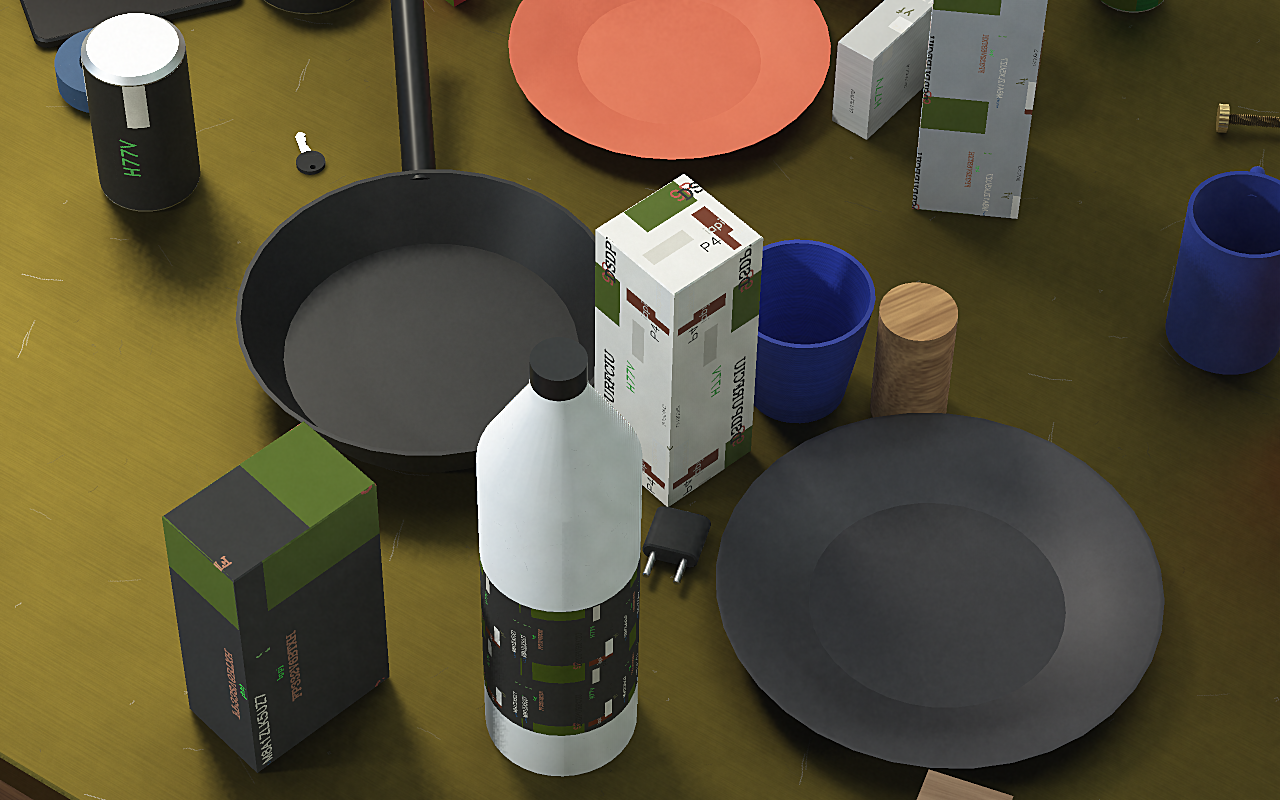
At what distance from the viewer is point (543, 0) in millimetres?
2383

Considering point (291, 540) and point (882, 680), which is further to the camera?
point (882, 680)

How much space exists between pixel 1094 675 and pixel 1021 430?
18.1 centimetres

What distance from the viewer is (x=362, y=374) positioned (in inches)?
85.59

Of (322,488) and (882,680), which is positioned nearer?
(322,488)

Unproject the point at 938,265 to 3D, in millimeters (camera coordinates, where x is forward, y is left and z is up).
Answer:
(2247, -193, 87)

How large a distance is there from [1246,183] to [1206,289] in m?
0.07

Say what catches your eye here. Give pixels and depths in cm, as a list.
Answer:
- key [308, 157]: 229.8 cm
- pan [414, 295]: 221.8 cm

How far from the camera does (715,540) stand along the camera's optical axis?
209.7cm

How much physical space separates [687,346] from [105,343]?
408mm

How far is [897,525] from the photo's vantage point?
210.1 centimetres

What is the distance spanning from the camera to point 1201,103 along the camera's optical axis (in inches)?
92.42

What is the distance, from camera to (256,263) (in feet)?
7.15

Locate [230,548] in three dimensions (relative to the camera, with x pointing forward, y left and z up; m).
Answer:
(1.860, 0.219, -0.080)

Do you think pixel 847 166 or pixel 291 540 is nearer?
pixel 291 540

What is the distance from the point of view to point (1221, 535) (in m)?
2.10

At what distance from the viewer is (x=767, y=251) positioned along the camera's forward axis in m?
2.14

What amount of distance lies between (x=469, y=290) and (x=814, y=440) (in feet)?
0.84
